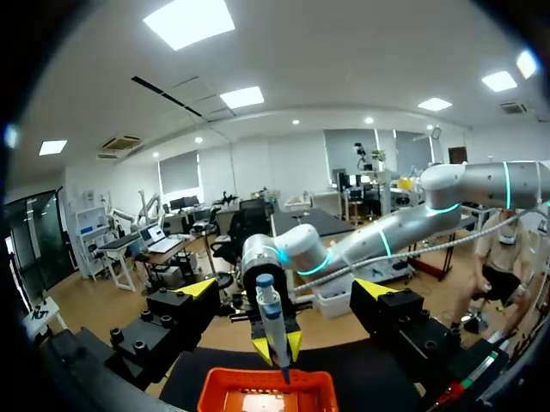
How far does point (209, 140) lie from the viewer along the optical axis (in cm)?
412.7

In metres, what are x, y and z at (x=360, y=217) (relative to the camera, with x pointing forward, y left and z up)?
(4.453, -1.993, -0.074)

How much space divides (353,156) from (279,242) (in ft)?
16.848

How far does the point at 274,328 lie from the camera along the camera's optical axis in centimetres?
17.4

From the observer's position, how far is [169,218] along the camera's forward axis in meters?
4.480

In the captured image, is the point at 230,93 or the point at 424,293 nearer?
the point at 424,293

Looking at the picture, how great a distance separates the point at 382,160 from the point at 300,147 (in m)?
3.259

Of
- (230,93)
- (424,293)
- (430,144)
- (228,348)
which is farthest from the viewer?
(430,144)

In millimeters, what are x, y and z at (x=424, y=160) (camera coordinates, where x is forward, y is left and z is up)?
(4428, -4588, 1753)

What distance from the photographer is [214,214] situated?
7.494 feet

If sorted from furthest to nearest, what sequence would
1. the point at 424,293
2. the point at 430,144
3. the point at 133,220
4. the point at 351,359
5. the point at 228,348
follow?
the point at 430,144, the point at 133,220, the point at 424,293, the point at 228,348, the point at 351,359

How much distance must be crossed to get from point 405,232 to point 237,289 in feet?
6.834

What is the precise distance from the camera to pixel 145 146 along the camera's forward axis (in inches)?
122.08

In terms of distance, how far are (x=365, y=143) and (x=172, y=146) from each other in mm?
5325

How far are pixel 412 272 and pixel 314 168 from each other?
3816 mm

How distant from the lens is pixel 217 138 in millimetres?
4118

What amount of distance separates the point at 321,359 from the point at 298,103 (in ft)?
11.451

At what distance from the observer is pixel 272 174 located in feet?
15.979

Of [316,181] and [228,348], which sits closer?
[228,348]

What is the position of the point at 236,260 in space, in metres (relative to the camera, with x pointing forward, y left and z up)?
(1.787, 0.480, -0.469)

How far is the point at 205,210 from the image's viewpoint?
456.0cm

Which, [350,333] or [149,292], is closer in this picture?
[350,333]

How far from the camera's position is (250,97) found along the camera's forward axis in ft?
7.599
